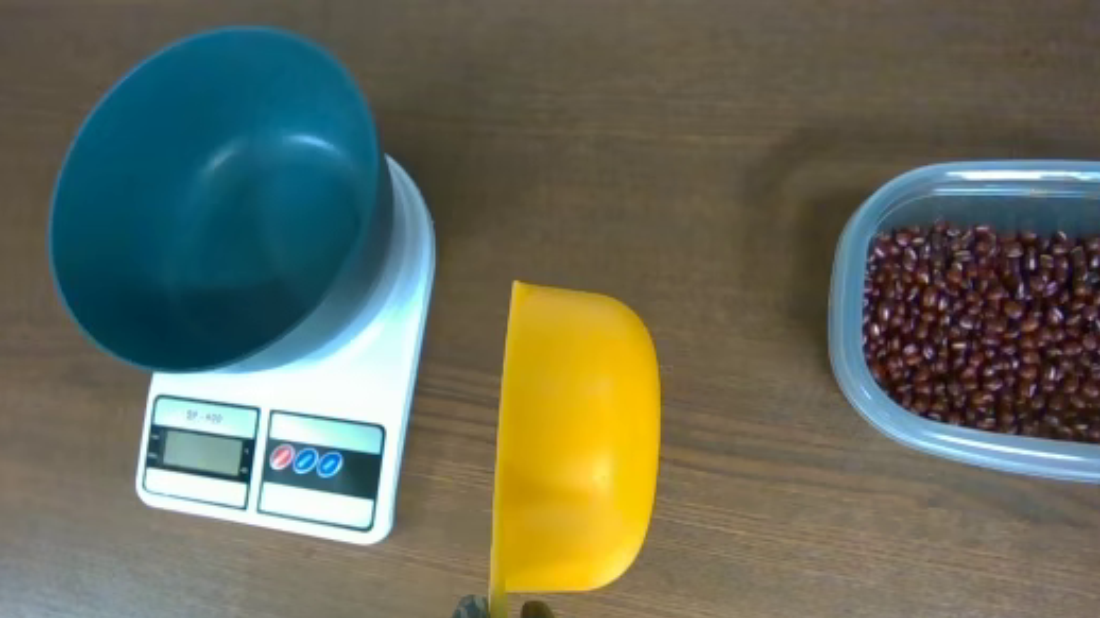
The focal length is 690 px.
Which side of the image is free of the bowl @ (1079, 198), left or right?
left
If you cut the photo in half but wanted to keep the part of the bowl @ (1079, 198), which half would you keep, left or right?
right
